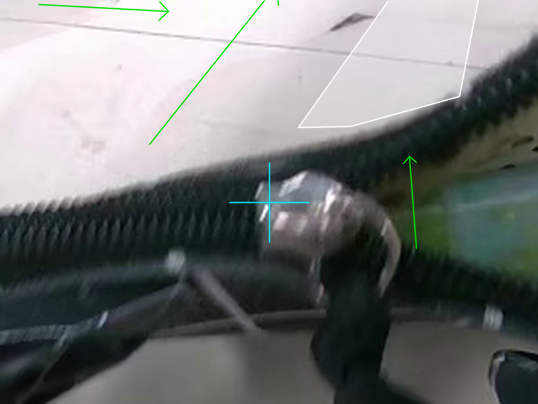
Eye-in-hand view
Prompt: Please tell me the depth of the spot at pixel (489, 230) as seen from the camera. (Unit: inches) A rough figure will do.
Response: approximately 4 in

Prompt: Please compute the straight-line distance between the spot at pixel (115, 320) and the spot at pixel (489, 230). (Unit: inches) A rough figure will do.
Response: approximately 2 in

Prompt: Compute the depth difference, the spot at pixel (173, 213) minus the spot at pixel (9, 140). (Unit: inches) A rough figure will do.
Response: approximately -8 in

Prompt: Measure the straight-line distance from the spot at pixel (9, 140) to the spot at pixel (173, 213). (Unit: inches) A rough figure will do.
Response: approximately 9 in

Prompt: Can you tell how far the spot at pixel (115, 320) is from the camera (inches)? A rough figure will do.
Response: approximately 4 in

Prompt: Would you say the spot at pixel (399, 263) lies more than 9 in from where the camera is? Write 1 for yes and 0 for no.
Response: 0

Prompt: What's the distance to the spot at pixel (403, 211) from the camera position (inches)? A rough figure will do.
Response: approximately 4 in

